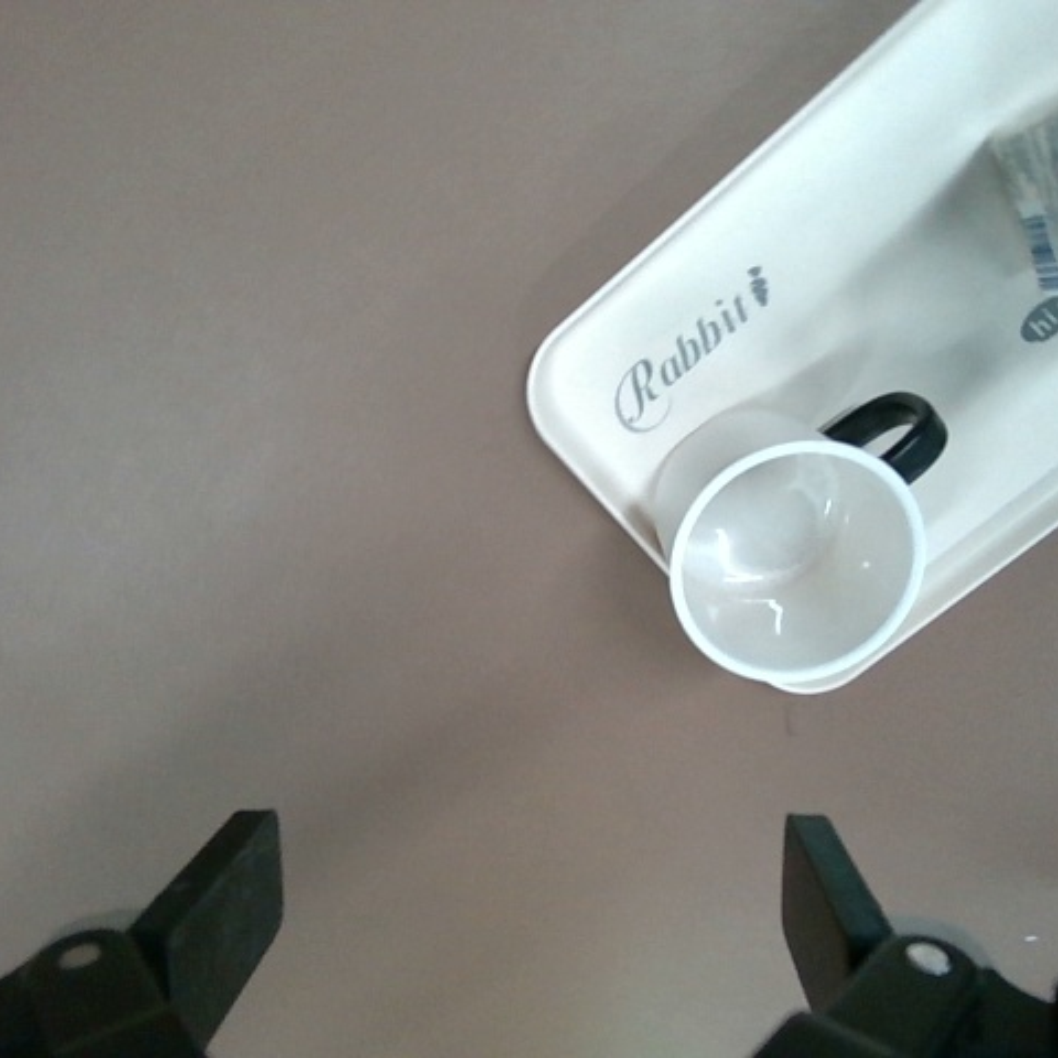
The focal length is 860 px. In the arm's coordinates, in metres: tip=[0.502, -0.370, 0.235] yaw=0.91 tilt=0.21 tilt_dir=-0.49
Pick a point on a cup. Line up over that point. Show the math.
Cup: pixel (790, 530)
Going straight down, the gripper lands at: (542, 518)
Offset right in the picture: about 0.116 m
Offset up in the picture: about -0.007 m
Picture right, in the arm's axes = (cos(yaw), sin(yaw)) = (cos(0.91), sin(0.91)) = (0.614, 0.790)
Picture up, in the arm's axes = (-sin(yaw), cos(yaw)) = (-0.790, 0.614)
Move = offset right * picture right + offset up * picture up = 0.116 * (0.614, 0.790) + (-0.007) * (-0.790, 0.614) = (0.077, 0.087) m
New position = tip + move = (0.502, -0.370) + (0.077, 0.087) = (0.579, -0.283) m
Length of the move = sqrt(0.077^2 + 0.087^2) = 0.116 m
Lined up to begin with (within 0.02 m)? 0.116 >= 0.02, so no
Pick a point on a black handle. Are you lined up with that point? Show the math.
Black handle: pixel (882, 413)
Going straight down, the gripper lands at: (542, 518)
Offset right in the picture: about 0.143 m
Offset up in the picture: about 0.052 m
Picture right, in the arm's axes = (cos(yaw), sin(yaw)) = (cos(0.91), sin(0.91)) = (0.614, 0.790)
Picture up, in the arm's axes = (-sin(yaw), cos(yaw)) = (-0.790, 0.614)
Move = offset right * picture right + offset up * picture up = 0.143 * (0.614, 0.790) + 0.052 * (-0.790, 0.614) = (0.047, 0.145) m
New position = tip + move = (0.502, -0.370) + (0.047, 0.145) = (0.549, -0.225) m
Length of the move = sqrt(0.047^2 + 0.145^2) = 0.152 m
Lined up (within 0.02 m)? 0.152 >= 0.02, so no
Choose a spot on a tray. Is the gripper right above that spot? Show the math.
Tray: pixel (849, 270)
Going straight down, the gripper lands at: (542, 518)
Offset right in the picture: about 0.136 m
Offset up in the picture: about 0.109 m
Picture right, in the arm's axes = (cos(yaw), sin(yaw)) = (cos(0.91), sin(0.91)) = (0.614, 0.790)
Picture up, in the arm's axes = (-sin(yaw), cos(yaw)) = (-0.790, 0.614)
Move = offset right * picture right + offset up * picture up = 0.136 * (0.614, 0.790) + 0.109 * (-0.790, 0.614) = (-0.003, 0.174) m
New position = tip + move = (0.502, -0.370) + (-0.003, 0.174) = (0.499, -0.196) m
Length of the move = sqrt((-0.003)^2 + 0.174^2) = 0.174 m
Lined up (within 0.02 m)? 0.174 >= 0.02, so no
